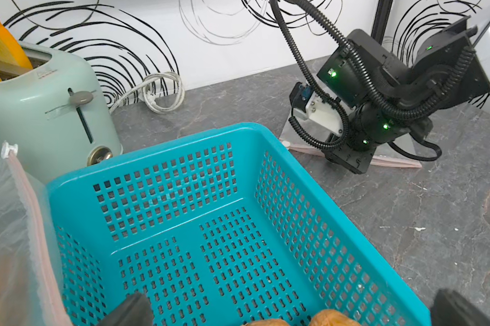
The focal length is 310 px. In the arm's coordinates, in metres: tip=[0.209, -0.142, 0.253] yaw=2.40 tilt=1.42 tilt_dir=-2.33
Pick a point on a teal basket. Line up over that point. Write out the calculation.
Teal basket: at (185, 193)
Where the gripper would land: below the image
Gap right in the image ≈ -0.113 m
Gap up in the image ≈ 0.241 m
Image right, in the arm's axes = (cos(yaw), sin(yaw)) = (cos(2.40), sin(2.40)) = (-0.737, 0.675)
Image up, in the arm's axes = (-sin(yaw), cos(yaw)) = (-0.675, -0.737)
Move = gap right × image right + gap up × image up = -0.113 × (-0.737, 0.675) + 0.241 × (-0.675, -0.737) = (-0.079, -0.254) m
New position = tip + move = (0.209, -0.142) + (-0.079, -0.254) = (0.130, -0.396) m
Length of the move = √((-0.079)² + (-0.254)²) = 0.266 m
Lined up to begin with (within 0.02 m)? 0.266 ≥ 0.02, so no
